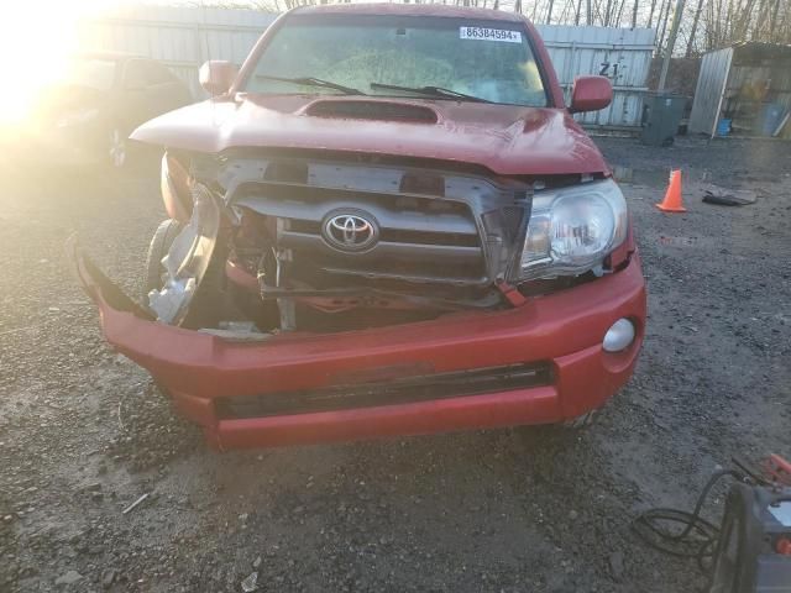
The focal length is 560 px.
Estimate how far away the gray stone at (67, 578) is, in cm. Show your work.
Edges: (56, 578), (82, 578)
Physical size ≈ 8.2 cm
Apparent size = 82 - 56 = 26 px
Distance = focal length * physical size / apparent size = 560 * 8.2 / 26 = 176.6 cm
